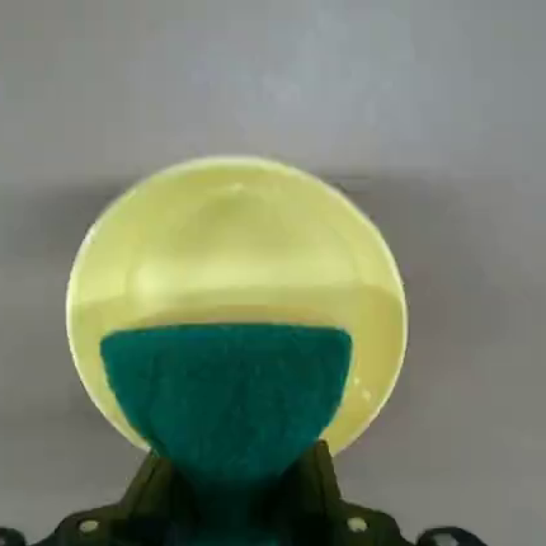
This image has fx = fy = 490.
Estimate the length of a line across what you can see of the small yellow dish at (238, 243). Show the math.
Physical size ≈ 11.6 cm
Edge pixels: (68, 300), (405, 307)
Apparent size = √((405 − 68)² + (307 − 300)²) = 337 px
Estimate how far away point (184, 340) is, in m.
0.12
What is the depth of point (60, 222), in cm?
20.6
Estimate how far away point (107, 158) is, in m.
0.20
